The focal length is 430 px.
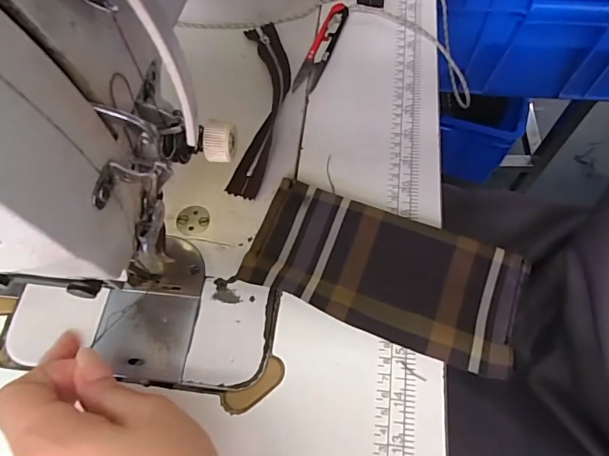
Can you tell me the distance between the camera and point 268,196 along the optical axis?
1.095 ft

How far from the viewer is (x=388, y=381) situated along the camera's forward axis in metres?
0.274

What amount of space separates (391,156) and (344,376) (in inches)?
6.81

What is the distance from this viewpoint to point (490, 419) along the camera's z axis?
358 mm

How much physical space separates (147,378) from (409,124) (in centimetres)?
27.5

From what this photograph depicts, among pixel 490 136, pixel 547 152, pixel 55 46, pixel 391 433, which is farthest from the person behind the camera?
pixel 547 152

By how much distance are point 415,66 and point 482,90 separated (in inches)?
14.21

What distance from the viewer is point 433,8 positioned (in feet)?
1.420

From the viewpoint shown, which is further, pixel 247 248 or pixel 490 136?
pixel 490 136

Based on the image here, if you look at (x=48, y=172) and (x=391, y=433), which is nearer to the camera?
(x=48, y=172)

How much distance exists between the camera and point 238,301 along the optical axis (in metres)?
0.300

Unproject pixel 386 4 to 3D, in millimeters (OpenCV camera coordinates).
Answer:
(80, -218, 422)

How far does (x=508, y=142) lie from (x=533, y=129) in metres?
0.218

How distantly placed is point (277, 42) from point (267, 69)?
54 mm

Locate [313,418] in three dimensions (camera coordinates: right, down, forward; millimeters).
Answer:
(6, 118, 267)

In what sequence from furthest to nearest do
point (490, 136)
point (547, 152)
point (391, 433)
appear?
point (547, 152)
point (490, 136)
point (391, 433)

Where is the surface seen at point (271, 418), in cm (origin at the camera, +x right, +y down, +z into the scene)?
(-2.0, 11.7, 26.7)

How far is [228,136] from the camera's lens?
20.1 centimetres

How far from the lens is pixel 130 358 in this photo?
284 mm

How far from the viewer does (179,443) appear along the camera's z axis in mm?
196

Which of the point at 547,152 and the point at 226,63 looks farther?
the point at 547,152

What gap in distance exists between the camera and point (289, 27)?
1.367ft

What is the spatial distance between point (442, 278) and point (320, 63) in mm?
218
